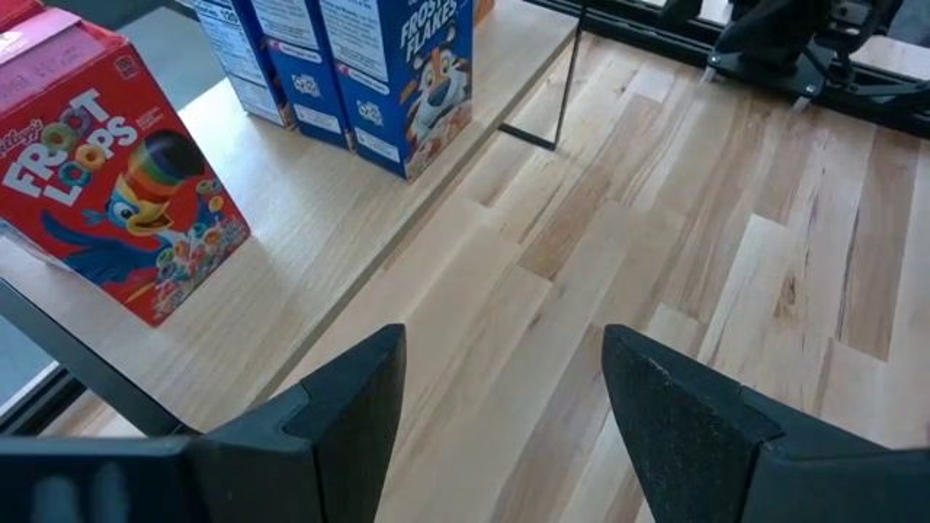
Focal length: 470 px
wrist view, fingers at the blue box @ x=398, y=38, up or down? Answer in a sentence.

In image space, the end effector points at the blue box @ x=398, y=38 after moving up.

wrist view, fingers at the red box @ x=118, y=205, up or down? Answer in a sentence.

In image space, the end effector points at the red box @ x=118, y=205 after moving up.

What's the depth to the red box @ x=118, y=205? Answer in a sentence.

From the lens, the red box @ x=118, y=205 is about 8 inches away.

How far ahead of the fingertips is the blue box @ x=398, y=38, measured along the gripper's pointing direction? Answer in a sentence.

To be level with the blue box @ x=398, y=38, the gripper must still advance 6 inches.

